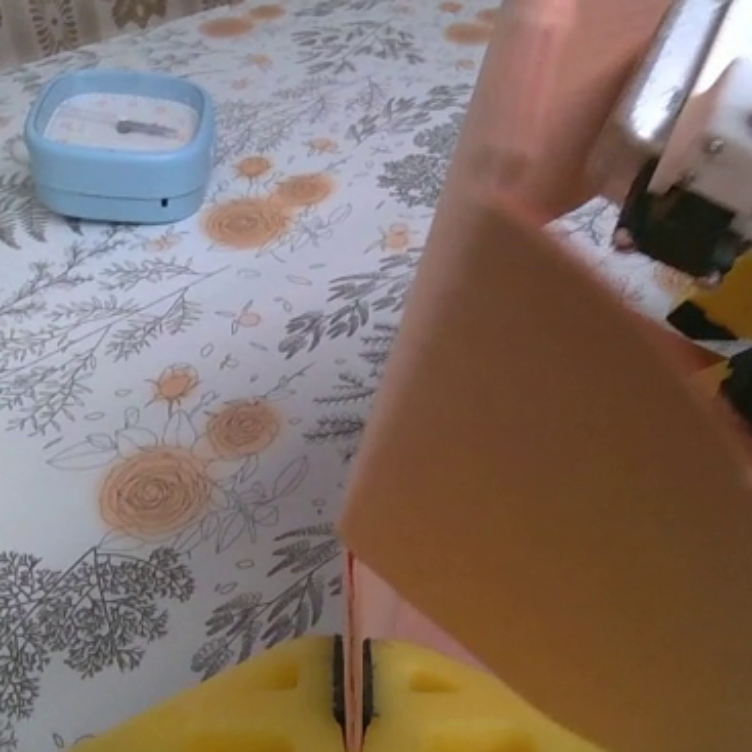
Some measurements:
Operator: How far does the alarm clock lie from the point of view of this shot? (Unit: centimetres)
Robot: 40.5cm from the camera.
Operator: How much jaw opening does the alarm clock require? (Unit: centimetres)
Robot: I'd estimate 8.9cm.
